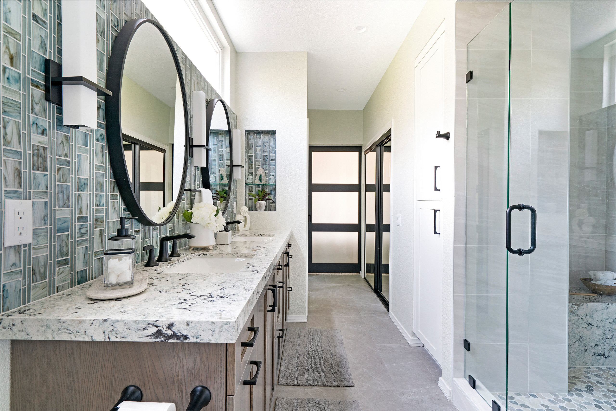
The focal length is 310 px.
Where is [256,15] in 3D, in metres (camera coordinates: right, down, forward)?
(-0.42, -1.56, 2.53)

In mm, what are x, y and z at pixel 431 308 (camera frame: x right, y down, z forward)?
(915, 763, 2279)

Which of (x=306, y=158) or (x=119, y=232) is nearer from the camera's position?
(x=119, y=232)

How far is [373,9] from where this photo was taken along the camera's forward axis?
2.41 meters

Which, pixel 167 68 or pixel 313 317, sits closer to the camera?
pixel 167 68

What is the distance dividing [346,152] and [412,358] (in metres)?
3.49

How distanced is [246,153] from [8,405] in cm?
271

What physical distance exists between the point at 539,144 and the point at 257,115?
2.46 m

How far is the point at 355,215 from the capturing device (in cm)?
520

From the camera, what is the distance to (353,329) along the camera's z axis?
300 centimetres

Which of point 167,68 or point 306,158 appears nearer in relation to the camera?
point 167,68

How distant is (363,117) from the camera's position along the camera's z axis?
509 cm

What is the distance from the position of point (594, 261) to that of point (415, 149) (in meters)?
1.46

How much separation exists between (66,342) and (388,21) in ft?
9.50

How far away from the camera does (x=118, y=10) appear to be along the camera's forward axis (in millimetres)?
1204

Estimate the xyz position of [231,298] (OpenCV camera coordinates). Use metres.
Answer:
(-0.21, 0.26, 0.84)

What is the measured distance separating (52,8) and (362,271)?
4.81 meters

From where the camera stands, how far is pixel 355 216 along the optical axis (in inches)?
205

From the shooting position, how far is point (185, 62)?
1870 mm

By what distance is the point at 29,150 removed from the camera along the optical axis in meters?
0.81

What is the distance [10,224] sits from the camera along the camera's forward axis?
0.75m

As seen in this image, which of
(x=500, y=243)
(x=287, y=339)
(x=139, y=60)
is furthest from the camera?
(x=287, y=339)

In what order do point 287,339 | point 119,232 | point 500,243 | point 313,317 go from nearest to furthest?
point 119,232 → point 500,243 → point 287,339 → point 313,317
